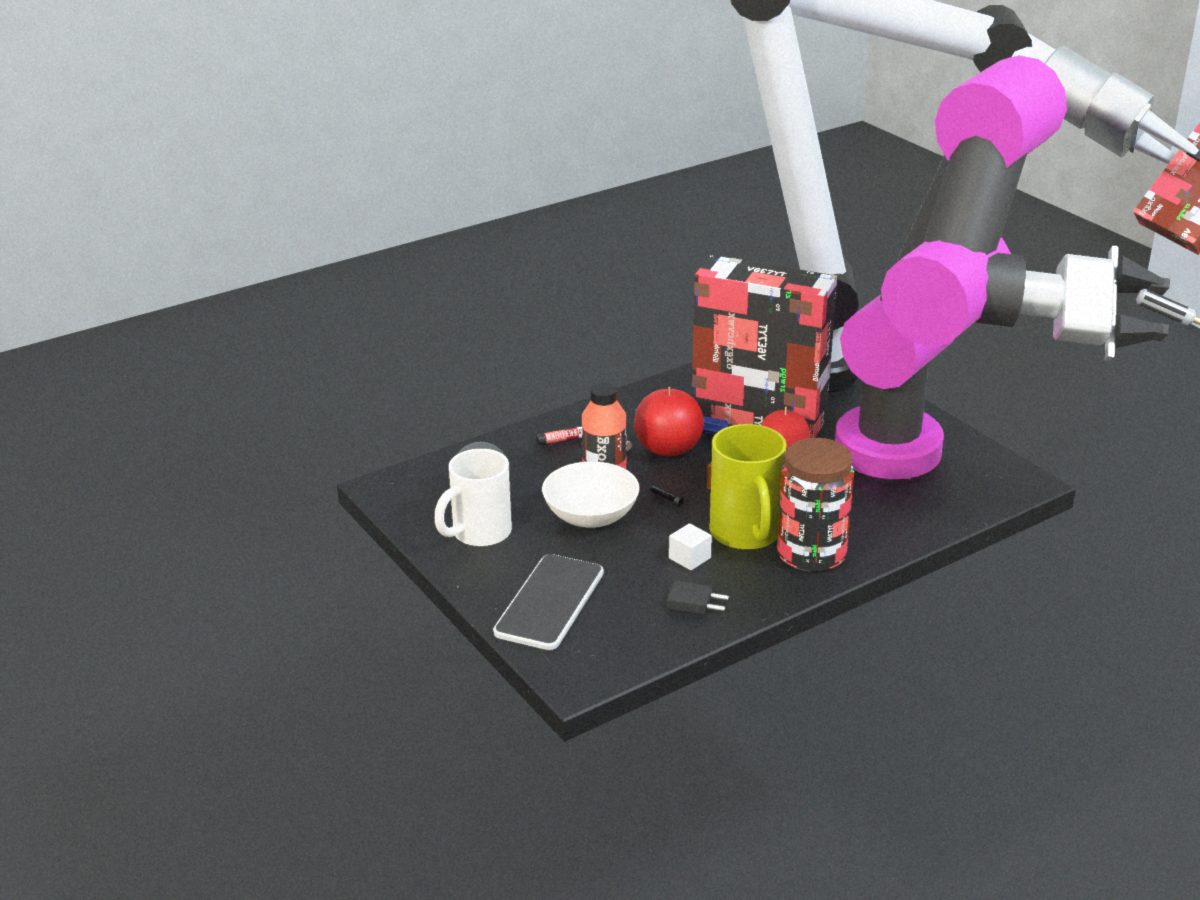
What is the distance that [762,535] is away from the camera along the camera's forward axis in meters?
1.706

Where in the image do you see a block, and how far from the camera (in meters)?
[690,546], 1.705 meters

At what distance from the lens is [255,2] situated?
11.795 feet

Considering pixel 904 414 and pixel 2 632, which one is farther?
pixel 2 632

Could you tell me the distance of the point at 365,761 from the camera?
8.146 feet

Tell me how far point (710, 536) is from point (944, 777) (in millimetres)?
922

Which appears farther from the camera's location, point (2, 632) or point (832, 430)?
point (2, 632)

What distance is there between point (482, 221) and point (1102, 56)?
64.48 inches

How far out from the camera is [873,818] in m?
2.368

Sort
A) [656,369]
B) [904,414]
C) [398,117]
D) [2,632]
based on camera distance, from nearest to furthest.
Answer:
[904,414]
[2,632]
[656,369]
[398,117]

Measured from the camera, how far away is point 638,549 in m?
1.756

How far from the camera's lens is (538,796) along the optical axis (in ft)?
7.921

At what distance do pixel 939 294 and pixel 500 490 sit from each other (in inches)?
20.31

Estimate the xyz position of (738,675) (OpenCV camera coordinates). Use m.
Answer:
(0.232, 0.377, 2.647)

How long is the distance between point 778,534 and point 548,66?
2639mm

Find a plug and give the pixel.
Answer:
[692, 597]

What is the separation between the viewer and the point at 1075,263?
1611mm

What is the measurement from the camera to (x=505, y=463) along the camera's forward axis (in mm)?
1752

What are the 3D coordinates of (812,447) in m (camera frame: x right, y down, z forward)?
(0.226, -0.003, 1.687)
